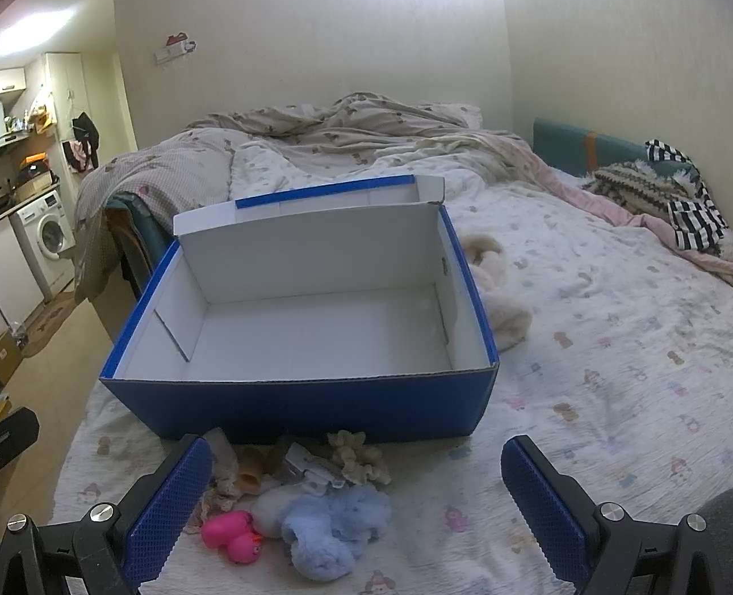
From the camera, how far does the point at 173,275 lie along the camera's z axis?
1.264 ft

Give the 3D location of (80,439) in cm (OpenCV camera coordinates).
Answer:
(-35.9, 16.5, 30.0)

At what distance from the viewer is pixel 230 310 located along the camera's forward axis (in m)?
0.465

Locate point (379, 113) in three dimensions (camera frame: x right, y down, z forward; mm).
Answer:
(62, -836, 1420)

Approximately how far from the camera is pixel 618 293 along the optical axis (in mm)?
466

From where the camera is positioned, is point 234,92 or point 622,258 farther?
point 234,92

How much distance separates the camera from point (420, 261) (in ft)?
1.435

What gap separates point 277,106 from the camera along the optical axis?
5.056ft

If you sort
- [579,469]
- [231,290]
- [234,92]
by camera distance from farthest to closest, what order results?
[234,92] → [231,290] → [579,469]

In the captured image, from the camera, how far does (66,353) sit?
4.321 ft

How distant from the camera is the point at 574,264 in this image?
55.9cm

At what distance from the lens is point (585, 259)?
22.57 inches

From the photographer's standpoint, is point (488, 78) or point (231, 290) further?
point (488, 78)

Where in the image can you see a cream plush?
(498,298)

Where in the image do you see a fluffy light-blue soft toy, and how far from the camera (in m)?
[330, 531], 0.204 m

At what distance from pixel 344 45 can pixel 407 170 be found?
3.180 ft

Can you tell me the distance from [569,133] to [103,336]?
7.695 ft

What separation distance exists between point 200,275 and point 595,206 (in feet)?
3.320

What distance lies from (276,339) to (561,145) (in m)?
1.454

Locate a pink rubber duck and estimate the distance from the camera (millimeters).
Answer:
(234,536), 203 millimeters
